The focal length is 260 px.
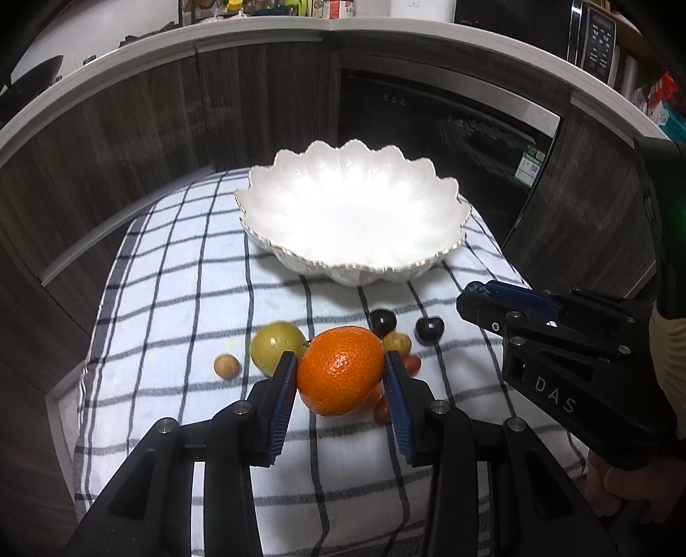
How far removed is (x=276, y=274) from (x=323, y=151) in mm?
225

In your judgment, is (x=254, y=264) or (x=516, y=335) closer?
(x=516, y=335)

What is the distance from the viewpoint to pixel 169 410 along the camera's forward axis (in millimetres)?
187

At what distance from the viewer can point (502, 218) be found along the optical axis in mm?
506

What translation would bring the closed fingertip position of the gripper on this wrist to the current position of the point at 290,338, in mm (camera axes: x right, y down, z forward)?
(-39, 1, 72)

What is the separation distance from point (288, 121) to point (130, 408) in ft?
2.49

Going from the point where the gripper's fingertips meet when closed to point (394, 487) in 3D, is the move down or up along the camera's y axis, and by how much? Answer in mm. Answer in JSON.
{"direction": "down", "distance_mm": 118}

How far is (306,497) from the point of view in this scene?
15.7 centimetres

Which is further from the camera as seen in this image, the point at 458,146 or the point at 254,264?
the point at 458,146

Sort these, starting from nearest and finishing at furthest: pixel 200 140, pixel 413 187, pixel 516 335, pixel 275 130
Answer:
1. pixel 516 335
2. pixel 413 187
3. pixel 200 140
4. pixel 275 130

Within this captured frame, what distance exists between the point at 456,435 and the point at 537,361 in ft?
0.14

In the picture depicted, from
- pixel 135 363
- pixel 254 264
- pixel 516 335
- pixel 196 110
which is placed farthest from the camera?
pixel 196 110

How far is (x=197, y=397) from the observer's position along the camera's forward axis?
200mm

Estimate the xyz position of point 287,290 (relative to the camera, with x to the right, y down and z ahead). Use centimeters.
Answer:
(-5.6, -0.2, 28.1)

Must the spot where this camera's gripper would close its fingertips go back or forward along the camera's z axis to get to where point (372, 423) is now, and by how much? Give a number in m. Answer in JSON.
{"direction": "forward", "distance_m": 0.068}

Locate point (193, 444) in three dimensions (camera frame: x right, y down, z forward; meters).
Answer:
(-0.045, 0.046, 0.061)

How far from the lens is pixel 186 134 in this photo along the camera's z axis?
1.515 feet

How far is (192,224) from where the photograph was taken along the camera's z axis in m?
0.34

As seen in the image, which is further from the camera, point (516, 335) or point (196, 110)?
point (196, 110)

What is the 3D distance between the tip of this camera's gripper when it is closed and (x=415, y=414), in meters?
0.06

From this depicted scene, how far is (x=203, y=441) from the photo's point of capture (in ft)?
0.21

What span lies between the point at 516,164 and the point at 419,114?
0.26 meters

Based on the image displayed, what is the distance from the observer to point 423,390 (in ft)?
0.28

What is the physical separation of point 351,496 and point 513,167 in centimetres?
60.1

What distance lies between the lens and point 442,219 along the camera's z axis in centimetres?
31.9

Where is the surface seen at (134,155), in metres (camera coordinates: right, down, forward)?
(-0.464, -0.308, 0.397)

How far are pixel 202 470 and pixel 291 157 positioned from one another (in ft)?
1.33
